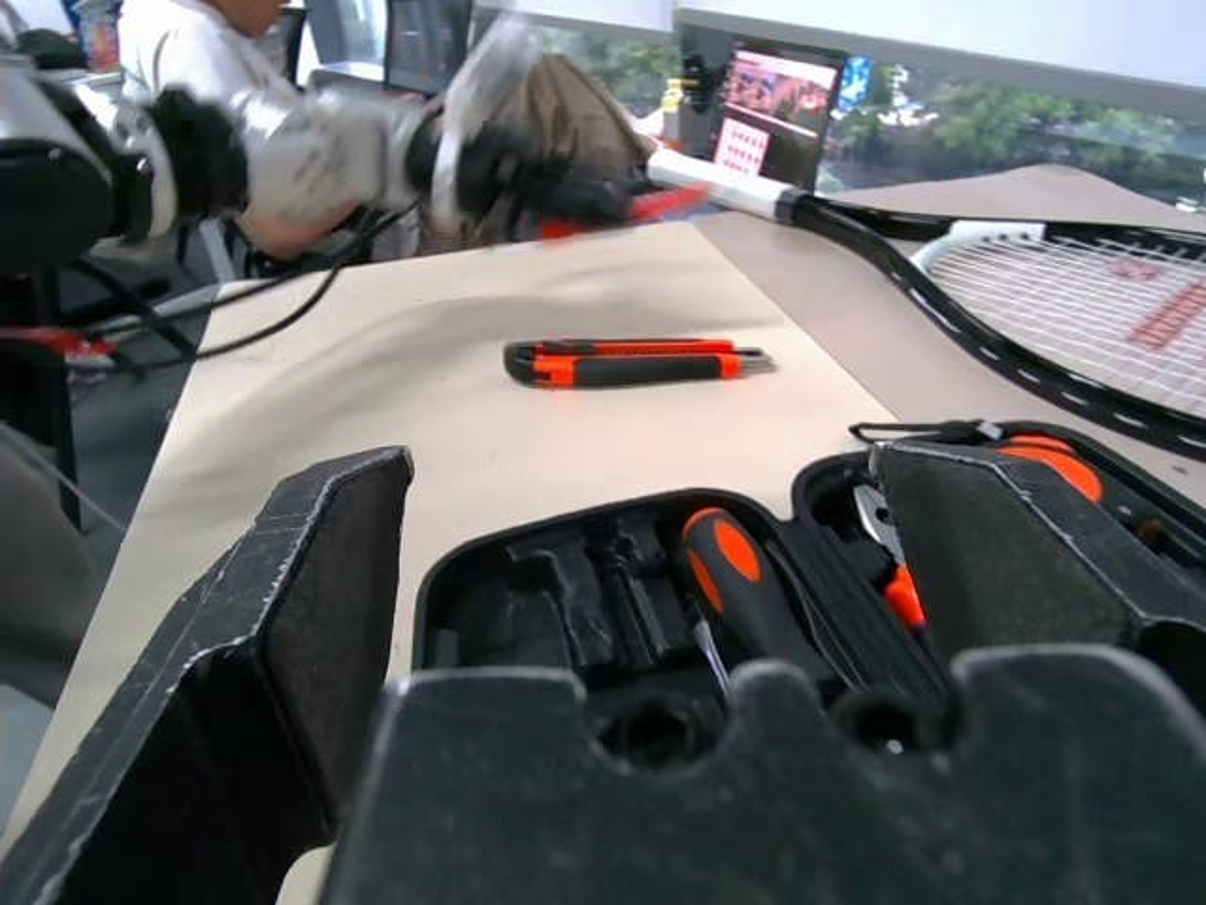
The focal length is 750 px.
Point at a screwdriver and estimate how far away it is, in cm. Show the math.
Pixel: (747, 602)
Opposite edges: (715, 623), (780, 585)
Apparent size = √((780 - 715)² + (623 - 585)²) = 75 px
Physical size ≈ 2.6 cm
Distance from the camera = focal length × physical size / apparent size = 750 × 2.6 / 75 = 26.0 cm
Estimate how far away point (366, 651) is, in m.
0.08
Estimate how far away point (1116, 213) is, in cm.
58.8
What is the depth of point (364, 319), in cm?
50.7
